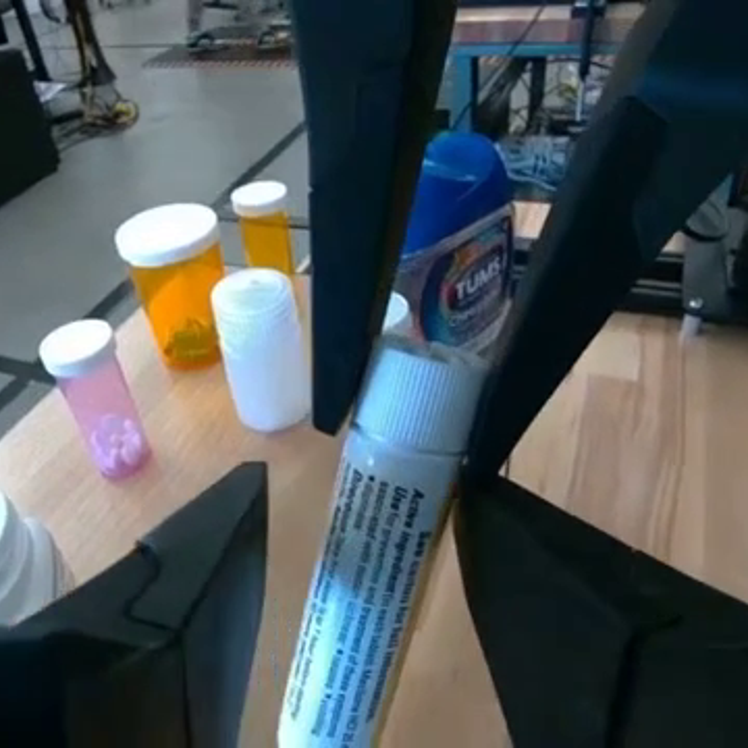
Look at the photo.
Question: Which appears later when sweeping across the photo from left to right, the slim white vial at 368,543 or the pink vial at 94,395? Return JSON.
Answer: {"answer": "the slim white vial"}

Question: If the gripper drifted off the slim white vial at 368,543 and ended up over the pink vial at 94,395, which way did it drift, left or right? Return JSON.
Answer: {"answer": "left"}

